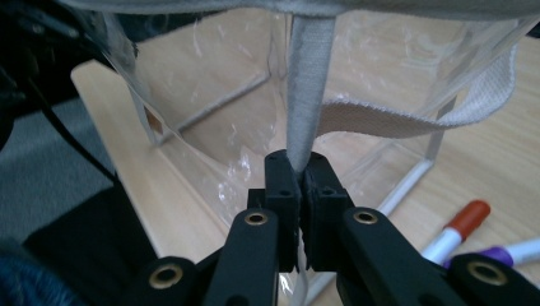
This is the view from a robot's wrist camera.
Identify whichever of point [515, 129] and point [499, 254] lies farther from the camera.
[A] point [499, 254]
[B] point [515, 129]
[B] point [515, 129]
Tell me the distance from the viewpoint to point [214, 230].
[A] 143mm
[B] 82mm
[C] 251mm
[C] 251mm
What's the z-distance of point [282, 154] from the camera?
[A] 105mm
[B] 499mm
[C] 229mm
[A] 105mm
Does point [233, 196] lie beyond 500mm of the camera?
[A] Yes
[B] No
[B] No
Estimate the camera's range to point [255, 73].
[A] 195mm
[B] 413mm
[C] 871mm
[B] 413mm
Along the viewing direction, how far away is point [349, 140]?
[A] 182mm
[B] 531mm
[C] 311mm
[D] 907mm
[C] 311mm
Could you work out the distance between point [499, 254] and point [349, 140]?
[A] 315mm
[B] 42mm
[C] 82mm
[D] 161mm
[D] 161mm
